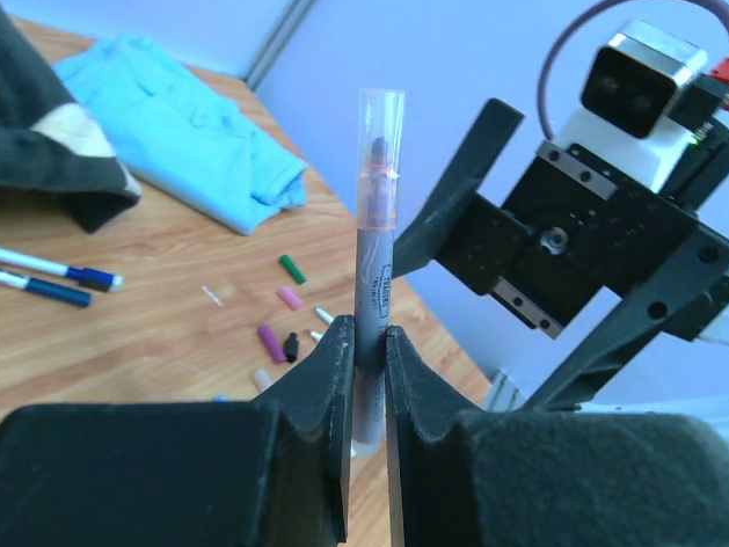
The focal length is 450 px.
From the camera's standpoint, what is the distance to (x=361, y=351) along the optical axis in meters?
0.140

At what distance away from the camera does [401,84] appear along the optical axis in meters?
0.768

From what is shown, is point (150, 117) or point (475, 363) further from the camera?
point (475, 363)

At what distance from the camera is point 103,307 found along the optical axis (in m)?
0.362

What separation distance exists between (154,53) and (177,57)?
0.171 metres

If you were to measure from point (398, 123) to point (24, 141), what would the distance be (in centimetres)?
28.4

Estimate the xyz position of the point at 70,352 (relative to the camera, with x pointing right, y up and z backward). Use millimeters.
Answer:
(-210, -57, -323)

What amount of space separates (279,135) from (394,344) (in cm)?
75.4

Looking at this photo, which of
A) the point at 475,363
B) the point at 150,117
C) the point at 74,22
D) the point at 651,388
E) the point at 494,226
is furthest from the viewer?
the point at 475,363

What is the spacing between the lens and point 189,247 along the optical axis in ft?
1.549

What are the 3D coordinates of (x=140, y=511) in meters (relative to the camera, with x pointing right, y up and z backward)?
(-0.015, -0.016, -0.030)

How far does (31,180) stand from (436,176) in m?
0.592

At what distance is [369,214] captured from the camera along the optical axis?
0.129 metres

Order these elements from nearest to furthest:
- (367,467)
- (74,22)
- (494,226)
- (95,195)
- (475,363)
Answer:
1. (494,226)
2. (95,195)
3. (367,467)
4. (74,22)
5. (475,363)

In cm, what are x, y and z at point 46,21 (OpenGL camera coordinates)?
(-39.1, 31.1, -56.3)

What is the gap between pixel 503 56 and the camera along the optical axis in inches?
26.97

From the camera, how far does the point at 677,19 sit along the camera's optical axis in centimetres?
58.3

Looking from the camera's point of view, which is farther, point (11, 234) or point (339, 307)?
point (339, 307)

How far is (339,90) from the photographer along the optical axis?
82.5 cm

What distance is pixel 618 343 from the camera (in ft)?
0.632

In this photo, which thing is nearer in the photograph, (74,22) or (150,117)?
(150,117)

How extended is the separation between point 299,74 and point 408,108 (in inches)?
9.26

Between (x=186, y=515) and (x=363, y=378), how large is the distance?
114mm
